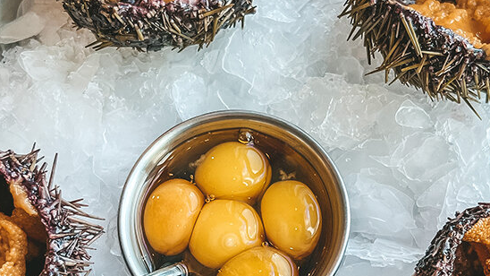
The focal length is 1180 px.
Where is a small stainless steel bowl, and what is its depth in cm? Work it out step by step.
Location: (195, 146)
Endpoints: (124, 185), (348, 237)
Apparent span = sqrt((348 - 124)^2 + (237 - 185)^2) = 230 px
Real span ≈ 7.5 cm
Depth = focal length * real span / apparent span = 1180 * 7.5 / 230 = 38.5 cm
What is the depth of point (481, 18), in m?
0.372
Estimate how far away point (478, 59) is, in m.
0.350
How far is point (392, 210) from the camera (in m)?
0.393
